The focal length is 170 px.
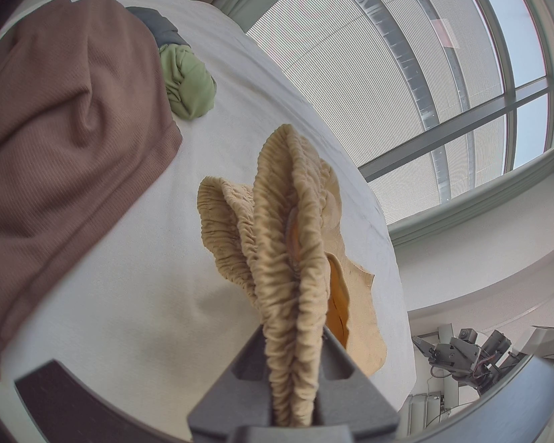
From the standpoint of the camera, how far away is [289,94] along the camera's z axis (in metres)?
0.602

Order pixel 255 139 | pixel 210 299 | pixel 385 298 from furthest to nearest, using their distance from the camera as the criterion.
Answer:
pixel 385 298
pixel 255 139
pixel 210 299

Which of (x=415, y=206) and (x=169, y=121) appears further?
(x=415, y=206)

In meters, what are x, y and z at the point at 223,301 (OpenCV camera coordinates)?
(-0.052, 0.076, 0.152)

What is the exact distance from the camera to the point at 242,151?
255mm

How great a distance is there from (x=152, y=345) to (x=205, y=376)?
5.0 centimetres

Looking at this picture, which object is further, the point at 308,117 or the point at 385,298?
the point at 308,117

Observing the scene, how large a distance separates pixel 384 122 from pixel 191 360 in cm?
153.5

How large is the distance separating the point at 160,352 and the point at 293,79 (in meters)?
1.302

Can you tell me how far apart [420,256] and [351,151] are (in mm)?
1424

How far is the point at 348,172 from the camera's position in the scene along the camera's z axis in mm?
816

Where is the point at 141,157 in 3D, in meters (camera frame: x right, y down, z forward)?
(-0.123, -0.058, 0.129)

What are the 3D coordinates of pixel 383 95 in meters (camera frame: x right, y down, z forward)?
(0.713, -0.871, 0.895)

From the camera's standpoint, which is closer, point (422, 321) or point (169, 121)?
point (169, 121)

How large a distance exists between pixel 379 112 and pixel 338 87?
1.164 ft

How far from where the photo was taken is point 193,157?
188 mm

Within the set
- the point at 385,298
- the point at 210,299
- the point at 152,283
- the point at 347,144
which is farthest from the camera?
the point at 347,144

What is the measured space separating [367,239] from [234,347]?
0.598 meters

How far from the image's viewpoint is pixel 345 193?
0.580 metres

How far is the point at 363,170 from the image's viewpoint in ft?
4.406

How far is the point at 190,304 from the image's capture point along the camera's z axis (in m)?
0.130

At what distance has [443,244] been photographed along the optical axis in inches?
55.13

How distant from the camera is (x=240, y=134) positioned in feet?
0.875
